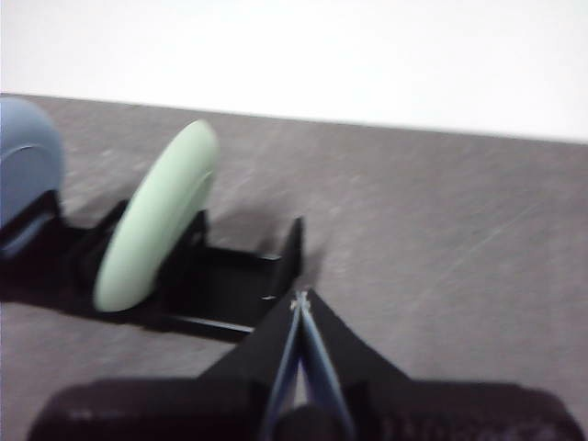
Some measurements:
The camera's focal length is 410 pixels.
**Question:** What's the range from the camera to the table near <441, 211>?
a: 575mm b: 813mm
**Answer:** a

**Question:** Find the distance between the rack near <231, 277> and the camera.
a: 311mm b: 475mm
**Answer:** b

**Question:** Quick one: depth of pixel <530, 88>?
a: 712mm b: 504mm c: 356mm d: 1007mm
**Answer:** a

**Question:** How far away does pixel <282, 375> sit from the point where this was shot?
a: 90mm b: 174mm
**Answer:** a

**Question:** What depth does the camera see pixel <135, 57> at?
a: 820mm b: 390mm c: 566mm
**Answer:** a

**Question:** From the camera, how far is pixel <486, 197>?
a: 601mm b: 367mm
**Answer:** a

